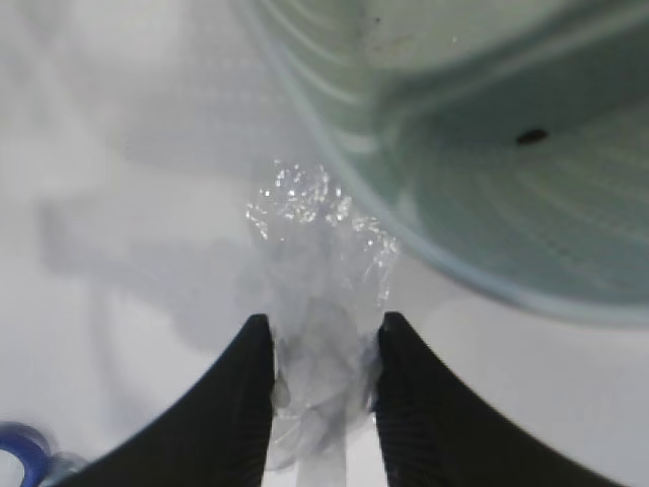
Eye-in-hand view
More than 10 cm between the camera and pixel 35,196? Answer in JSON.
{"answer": true}
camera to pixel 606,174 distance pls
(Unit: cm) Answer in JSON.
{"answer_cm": 13.1}
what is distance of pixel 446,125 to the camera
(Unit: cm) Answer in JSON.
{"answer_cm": 13.5}
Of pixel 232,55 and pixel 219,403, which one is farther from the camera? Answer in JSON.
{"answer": "pixel 232,55"}
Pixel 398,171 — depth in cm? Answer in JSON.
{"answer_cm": 13.7}
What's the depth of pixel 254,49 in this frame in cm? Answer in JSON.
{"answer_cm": 14.2}
